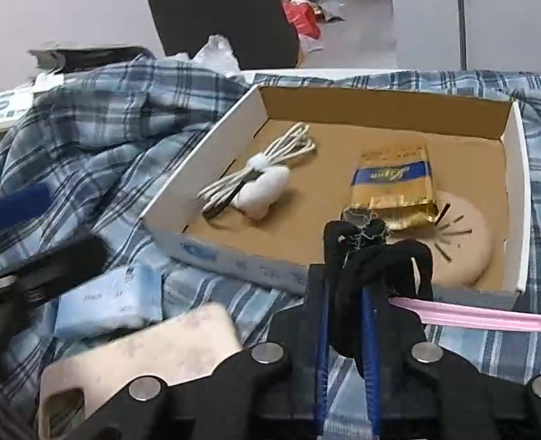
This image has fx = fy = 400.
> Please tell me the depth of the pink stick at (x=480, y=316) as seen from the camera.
It's about 0.110 m away.
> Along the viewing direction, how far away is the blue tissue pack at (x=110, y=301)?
Somewhere near 0.239 m.
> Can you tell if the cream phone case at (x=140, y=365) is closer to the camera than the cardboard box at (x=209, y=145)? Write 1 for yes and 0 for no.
1
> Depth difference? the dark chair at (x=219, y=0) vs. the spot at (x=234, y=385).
0.883 m farther.
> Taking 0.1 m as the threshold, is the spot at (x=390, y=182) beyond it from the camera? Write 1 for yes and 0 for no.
1
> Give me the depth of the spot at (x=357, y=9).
It's 2.783 m away.
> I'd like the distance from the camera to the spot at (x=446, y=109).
Looks like 0.294 m.
